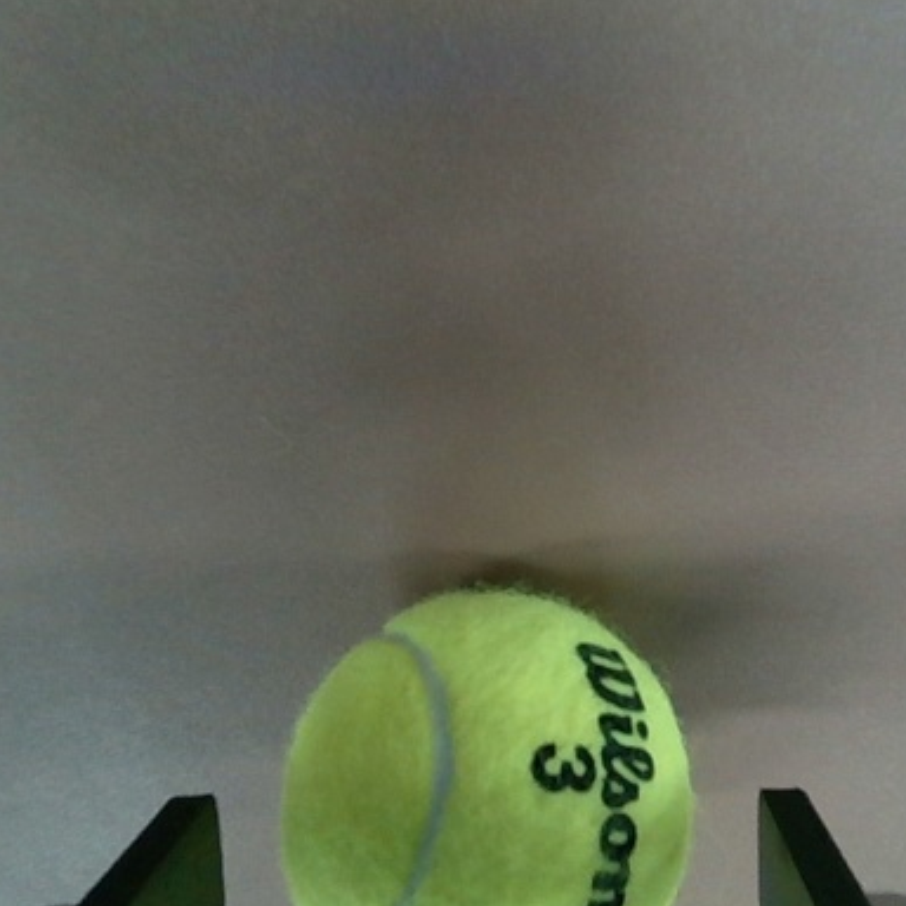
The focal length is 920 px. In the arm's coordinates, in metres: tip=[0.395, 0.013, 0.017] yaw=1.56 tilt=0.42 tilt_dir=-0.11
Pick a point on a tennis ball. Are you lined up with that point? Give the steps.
Tennis ball: at (489, 784)
Where the gripper would land: (500, 710)
Error right in the picture ≈ 0.004 m
Error up in the picture ≈ 0.035 m (as if seen from straight overhead; perspective puts the point's pixel below the landing spot)
Picture right, in the arm's axes = (cos(yaw), sin(yaw)) = (cos(1.56), sin(1.56)) = (0.011, 1.000)
Picture up, in the arm's axes = (-sin(yaw), cos(yaw)) = (-1.000, 0.011)
Move = error right * picture right + error up * picture up = 0.004 * (0.011, 1.000) + 0.035 * (-1.000, 0.011) = (-0.035, 0.004) m
Target = tip + move = (0.395, 0.013) + (-0.035, 0.004) = (0.360, 0.017) m
Length of the move = sqrt((-0.035)^2 + 0.004^2) = 0.035 m
Lined up (within 0.02 m)? 0.035 >= 0.02, so no
